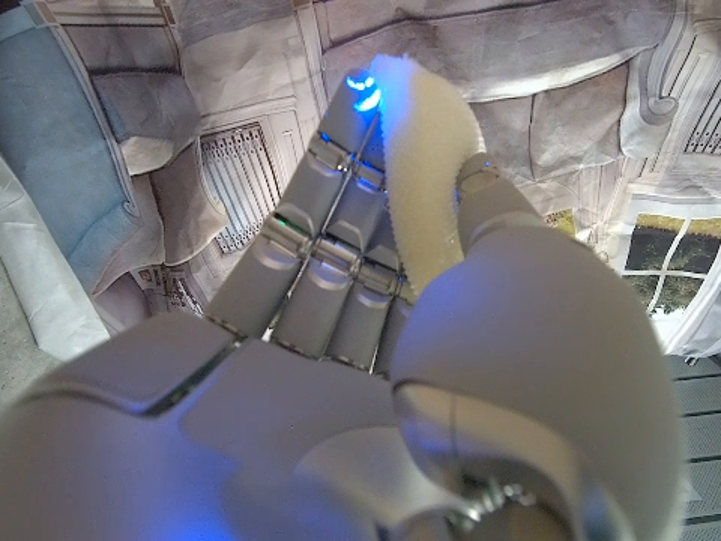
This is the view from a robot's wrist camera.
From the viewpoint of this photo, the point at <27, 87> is 0.502 m away.
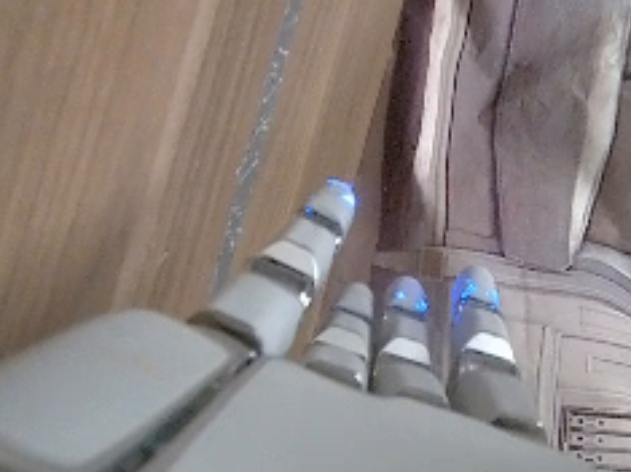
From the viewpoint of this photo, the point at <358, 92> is 0.486 m away.
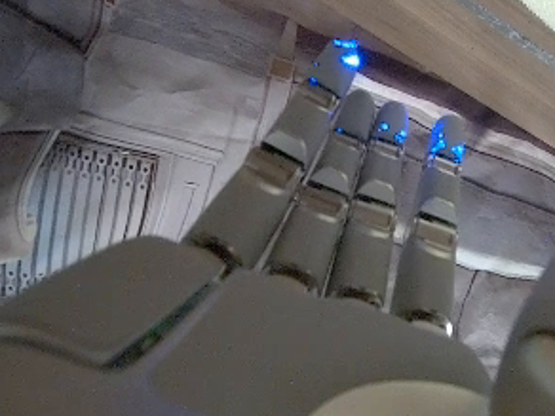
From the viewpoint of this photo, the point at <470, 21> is 0.295 m away.
